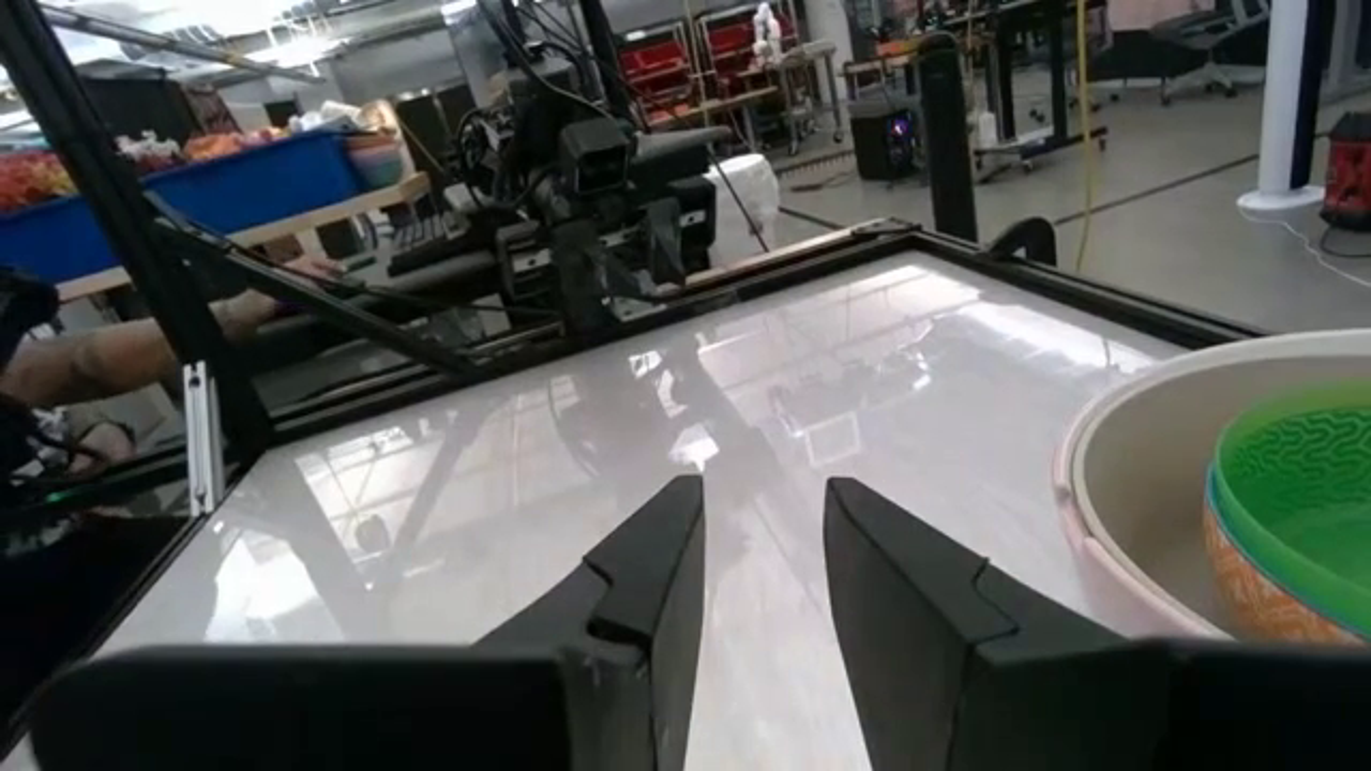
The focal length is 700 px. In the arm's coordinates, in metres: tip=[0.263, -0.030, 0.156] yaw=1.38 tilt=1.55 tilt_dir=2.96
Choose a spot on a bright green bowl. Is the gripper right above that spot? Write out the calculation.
Bright green bowl: at (1292, 461)
Where the gripper would land: below the picture
Offset right in the picture ≈ 0.181 m
Offset up in the picture ≈ 0.122 m
Picture right, in the arm's axes = (cos(yaw), sin(yaw)) = (cos(1.38), sin(1.38)) = (0.190, 0.982)
Picture up, in the arm's axes = (-sin(yaw), cos(yaw)) = (-0.982, 0.190)
Move = offset right × picture right + offset up × picture up = 0.181 × (0.190, 0.982) + 0.122 × (-0.982, 0.190) = (-0.085, 0.201) m
New position = tip + move = (0.263, -0.030) + (-0.085, 0.201) = (0.178, 0.171) m
Length of the move = √((-0.085)² + 0.201²) = 0.218 m
Lined up (within 0.02 m)? 0.218 ≥ 0.02, so no
